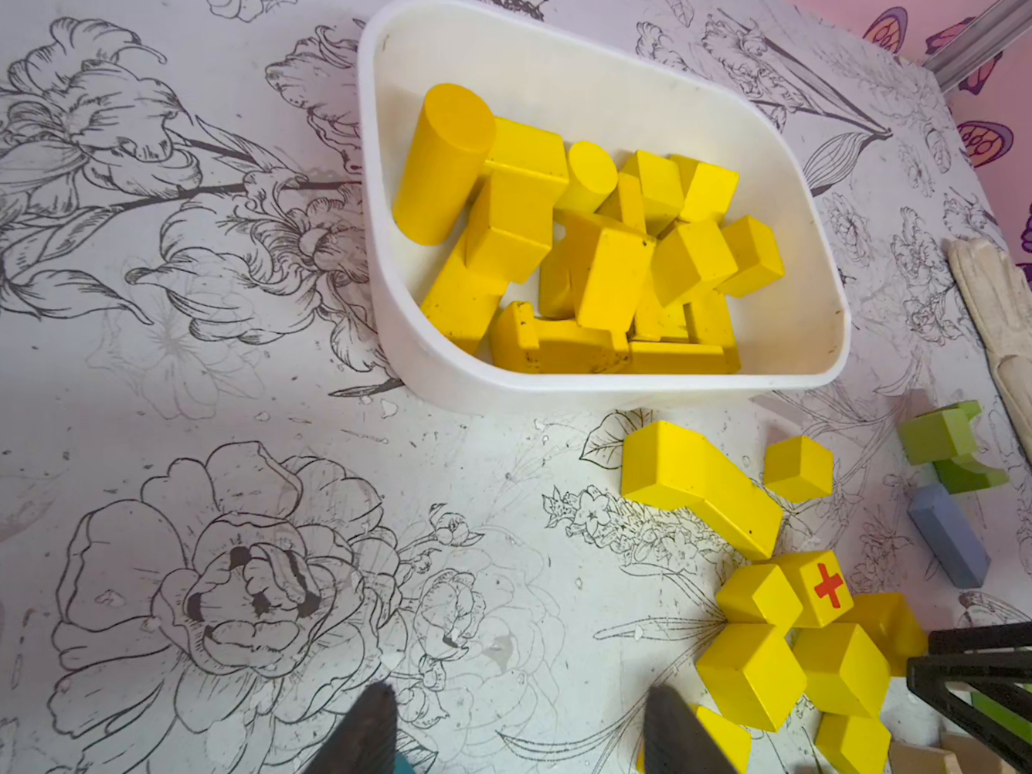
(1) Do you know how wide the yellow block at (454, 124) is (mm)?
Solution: 30 millimetres
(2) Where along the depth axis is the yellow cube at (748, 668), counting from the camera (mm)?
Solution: 224 millimetres
